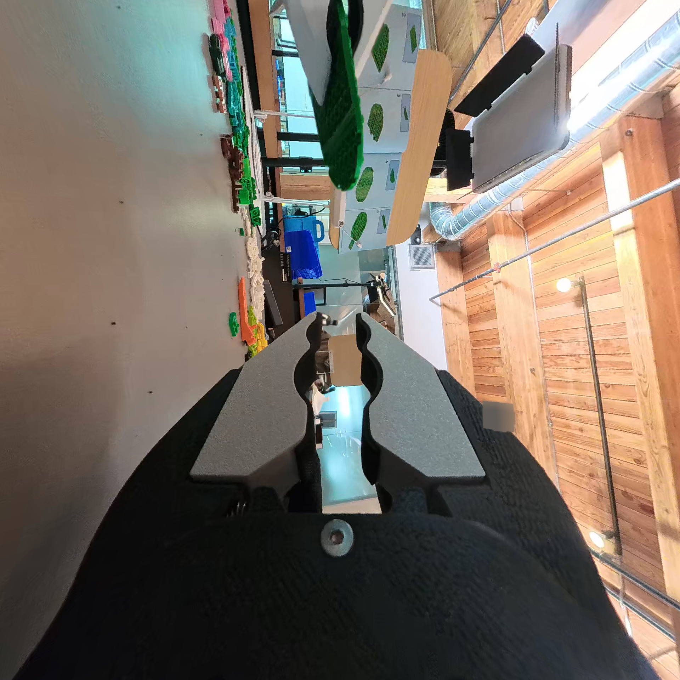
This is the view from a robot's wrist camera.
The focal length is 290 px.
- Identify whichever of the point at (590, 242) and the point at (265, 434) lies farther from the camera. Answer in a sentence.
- The point at (590, 242) sits farther back.
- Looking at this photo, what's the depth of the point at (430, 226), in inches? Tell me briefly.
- 165.9 in, roughly.
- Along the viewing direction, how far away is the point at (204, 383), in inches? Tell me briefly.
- Looks like 6.4 in.
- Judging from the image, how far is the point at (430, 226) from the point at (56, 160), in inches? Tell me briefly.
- Best guess: 184.0 in.
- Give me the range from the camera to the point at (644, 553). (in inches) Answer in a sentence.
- That's 91.3 in.
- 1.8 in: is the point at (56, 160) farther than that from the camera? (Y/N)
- Y
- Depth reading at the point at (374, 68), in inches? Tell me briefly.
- About 18.1 in.
